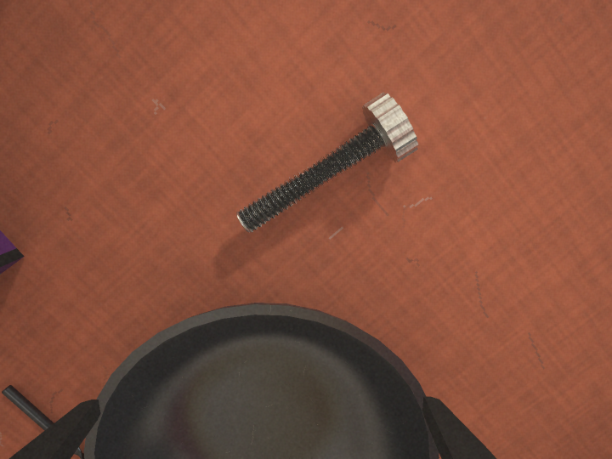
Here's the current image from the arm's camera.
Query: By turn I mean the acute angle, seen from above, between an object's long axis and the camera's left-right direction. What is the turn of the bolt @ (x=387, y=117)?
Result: 33 degrees
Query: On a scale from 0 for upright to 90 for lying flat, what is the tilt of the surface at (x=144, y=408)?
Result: 43 degrees
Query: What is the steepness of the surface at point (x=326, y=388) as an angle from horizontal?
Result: 0 degrees
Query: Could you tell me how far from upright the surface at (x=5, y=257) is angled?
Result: 0 degrees
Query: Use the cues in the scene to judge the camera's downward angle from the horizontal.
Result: 76 degrees
